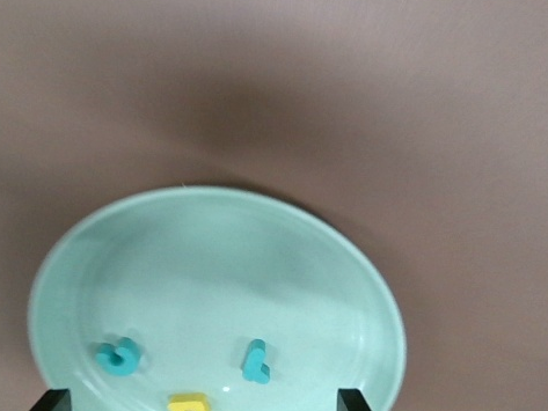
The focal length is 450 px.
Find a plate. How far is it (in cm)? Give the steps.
Location: (198, 274)
Endpoints: (30, 335), (403, 335)
Size in pixels = 403 − 30 = 373 px
Physical size ≈ 19.4 cm
Depth = focal length × physical size ÷ size in pixels = 450 × 19.4 ÷ 373 = 23.4 cm
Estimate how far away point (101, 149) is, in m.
0.218
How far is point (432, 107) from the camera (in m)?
0.195
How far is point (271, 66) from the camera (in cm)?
19.4
